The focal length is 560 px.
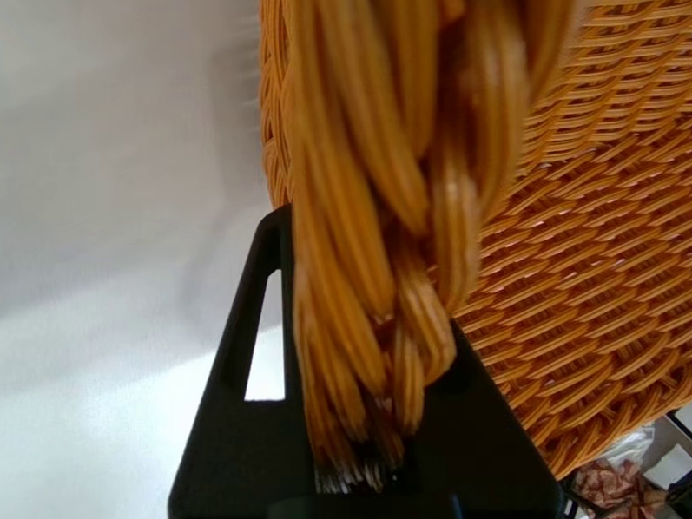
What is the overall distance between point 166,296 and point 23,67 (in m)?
0.09

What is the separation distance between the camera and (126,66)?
0.13 m

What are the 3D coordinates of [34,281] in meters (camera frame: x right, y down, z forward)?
(-0.090, 0.006, 0.153)

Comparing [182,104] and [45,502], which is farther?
[45,502]

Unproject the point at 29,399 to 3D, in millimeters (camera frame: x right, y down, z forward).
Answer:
(-109, 49, 184)

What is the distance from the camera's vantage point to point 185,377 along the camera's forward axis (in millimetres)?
220

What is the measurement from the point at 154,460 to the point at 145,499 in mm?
36

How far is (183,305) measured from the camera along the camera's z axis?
0.19 metres

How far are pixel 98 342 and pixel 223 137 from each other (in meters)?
0.08

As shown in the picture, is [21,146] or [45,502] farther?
[45,502]

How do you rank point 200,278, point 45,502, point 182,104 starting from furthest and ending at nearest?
1. point 45,502
2. point 200,278
3. point 182,104

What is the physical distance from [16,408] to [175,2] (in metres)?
0.15

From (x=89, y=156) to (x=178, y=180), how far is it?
0.03 metres

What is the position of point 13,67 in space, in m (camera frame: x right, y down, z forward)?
(-0.073, -0.042, 0.114)

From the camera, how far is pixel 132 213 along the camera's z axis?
156mm

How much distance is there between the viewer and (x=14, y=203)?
0.13m

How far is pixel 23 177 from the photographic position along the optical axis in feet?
0.43

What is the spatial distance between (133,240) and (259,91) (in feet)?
0.19

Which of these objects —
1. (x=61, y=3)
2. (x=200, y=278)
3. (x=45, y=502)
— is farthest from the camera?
(x=45, y=502)

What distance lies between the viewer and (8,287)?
5.90 inches

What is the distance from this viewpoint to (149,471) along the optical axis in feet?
0.84

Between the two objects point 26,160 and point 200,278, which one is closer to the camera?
point 26,160

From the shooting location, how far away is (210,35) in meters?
0.13
